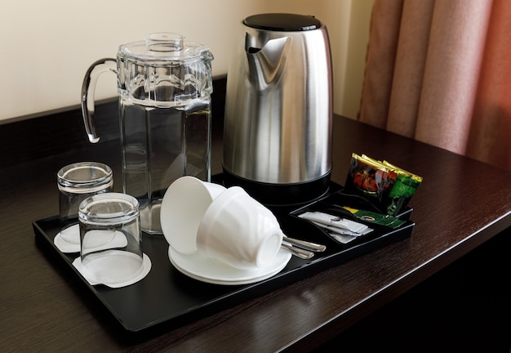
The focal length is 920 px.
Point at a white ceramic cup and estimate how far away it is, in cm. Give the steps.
Location: (239, 231)
Edge pixels: (205, 212), (277, 252)
Apparent size = √((277 - 205)² + (252 - 212)²) = 82 px
Actual size ≈ 8.8 cm
Distance = focal length × actual size / apparent size = 920 × 8.8 / 82 = 98.7 cm
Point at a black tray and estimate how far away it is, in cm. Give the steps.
Location: (209, 297)
Edge pixels: (95, 294), (411, 232)
Apparent size = √((411 - 95)² + (294 - 232)²) = 322 px
Actual size ≈ 35.3 cm
Distance = focal length × actual size / apparent size = 920 × 35.3 / 322 = 100.9 cm
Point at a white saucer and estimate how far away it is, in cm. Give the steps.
Location: (224, 270)
Edge pixels: (171, 262), (279, 270)
Apparent size = √((279 - 171)² + (270 - 262)²) = 108 px
Actual size ≈ 12.0 cm
Distance = focal length × actual size / apparent size = 920 × 12.0 / 108 = 102.2 cm
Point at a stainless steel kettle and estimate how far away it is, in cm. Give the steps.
Location: (279, 109)
Edge pixels: (276, 203), (281, 15)
Apparent size = √((281 - 276)² + (203 - 15)²) = 188 px
Actual size ≈ 23.4 cm
Distance = focal length × actual size / apparent size = 920 × 23.4 / 188 = 114.5 cm
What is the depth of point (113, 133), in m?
1.384
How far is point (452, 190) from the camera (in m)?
1.292
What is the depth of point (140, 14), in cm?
138.8
